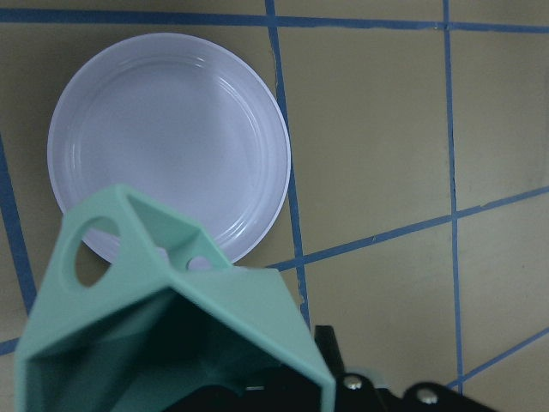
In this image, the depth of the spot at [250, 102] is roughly 13.8 inches.
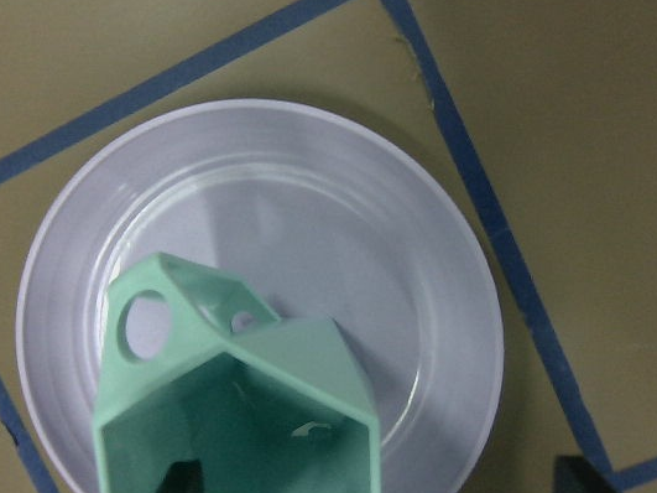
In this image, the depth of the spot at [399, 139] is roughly 9.6 inches.
